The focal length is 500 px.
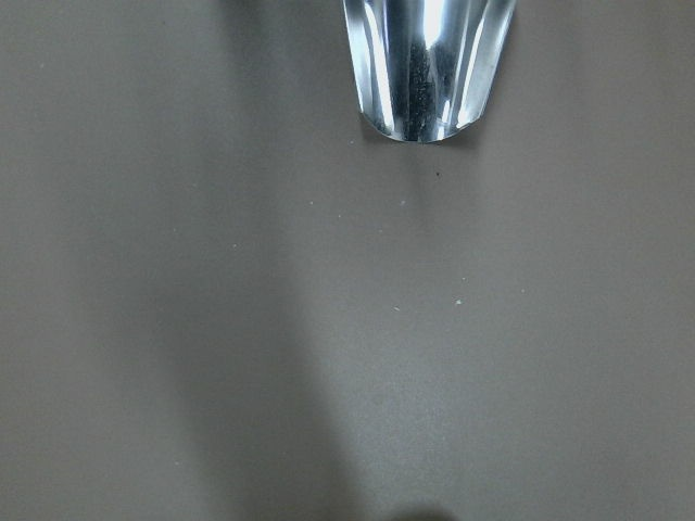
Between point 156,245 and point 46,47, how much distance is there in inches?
5.41

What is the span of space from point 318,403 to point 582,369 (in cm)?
16.7

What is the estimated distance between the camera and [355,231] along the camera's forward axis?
31.1 centimetres

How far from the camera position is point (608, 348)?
0.31 m

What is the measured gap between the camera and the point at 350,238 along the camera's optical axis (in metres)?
0.31

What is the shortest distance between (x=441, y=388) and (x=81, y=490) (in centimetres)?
24.5

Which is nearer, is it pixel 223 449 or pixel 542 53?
pixel 542 53

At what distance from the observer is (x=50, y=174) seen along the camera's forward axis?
312 mm

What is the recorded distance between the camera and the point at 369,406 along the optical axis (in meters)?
0.32

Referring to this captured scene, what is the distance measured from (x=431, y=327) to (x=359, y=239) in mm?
71

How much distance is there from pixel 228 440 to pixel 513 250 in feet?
0.71

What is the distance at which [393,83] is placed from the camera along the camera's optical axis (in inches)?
11.19

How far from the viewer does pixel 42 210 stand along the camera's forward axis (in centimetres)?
31.4

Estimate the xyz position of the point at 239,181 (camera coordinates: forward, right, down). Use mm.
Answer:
(310, -67, -48)

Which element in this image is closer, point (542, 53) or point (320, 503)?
point (542, 53)

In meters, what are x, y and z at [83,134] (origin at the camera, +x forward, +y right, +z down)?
(0.309, -0.164, -0.077)

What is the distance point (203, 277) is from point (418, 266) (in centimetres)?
13.5

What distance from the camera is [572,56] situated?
11.72 inches

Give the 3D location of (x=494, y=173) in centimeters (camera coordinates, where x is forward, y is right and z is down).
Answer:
(30.5, 8.9, -5.2)

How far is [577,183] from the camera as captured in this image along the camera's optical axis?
0.999 feet
